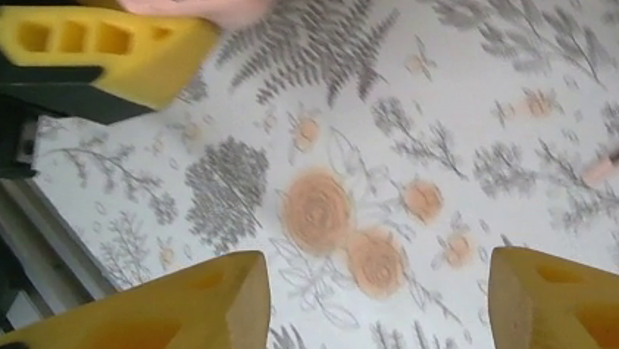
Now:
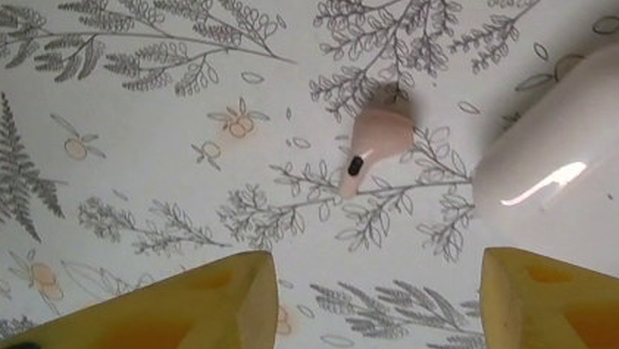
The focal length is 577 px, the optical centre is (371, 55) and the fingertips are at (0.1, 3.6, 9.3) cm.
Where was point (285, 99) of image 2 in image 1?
[582, 105]
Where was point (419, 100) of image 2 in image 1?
out of view
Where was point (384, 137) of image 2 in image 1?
out of view
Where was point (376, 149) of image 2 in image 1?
out of view
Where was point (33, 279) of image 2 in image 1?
[298, 128]
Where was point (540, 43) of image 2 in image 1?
out of view
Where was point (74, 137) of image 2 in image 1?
[419, 56]
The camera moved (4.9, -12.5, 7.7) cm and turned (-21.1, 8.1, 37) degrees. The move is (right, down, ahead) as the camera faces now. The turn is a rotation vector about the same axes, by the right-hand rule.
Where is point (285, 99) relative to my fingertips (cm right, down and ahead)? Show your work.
Match in image 1: (582, 105)
Lens distortion: small
Corrected for the turn = (582, 105) rotated by (21.1, -8.1, -37) degrees = (429, -214)
Shift in y = -214 − 99 = -313 px
Pixels from centre = -214 − 55 = -269 px
Depth = (focal length × move down − pixels from centre × move ahead) ÷ shift = (577 × (-12.5) − (-269) × 7.7) ÷ (-313) = (-7212.5 − (-2071.3)) ÷ (-313) = -5141.2 ÷ (-313) = 16.4 cm
Right of the camera = (x − centre x) × depth ÷ focal length = (285 − 371) × 16.4 ÷ 577 = -2.4 cm
Down from the camera = (y − centre y) × depth ÷ focal length = (99 − 55) × 16.4 ÷ 577 = 1.3 cm
Offset = (right, down, depth) − fingertips = (-2.4, 1.3, 16.4) − (0.1, 3.6, 9.3) = (-2.5, -2.3, 7.1) cm
Between the fingers? no
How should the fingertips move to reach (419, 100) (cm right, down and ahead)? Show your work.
Match in image 1: out of view, so can't triangulate
Depth ≈ 15.3 cm
Right of the camera = (x − centre x) × depth ÷ focal length = (419 − 371) × 15.3 ÷ 577 = 1.3 cm
Down from the camera = (y − centre y) × depth ÷ focal length = (100 − 55) × 15.3 ÷ 577 = 1.2 cm
Offset = (right, down, depth) − fingertips = (1.3, 1.2, 15.3) − (0.1, 3.6, 9.3) = (1.2, -2.4, 6.0) cm
Between the fingers? no
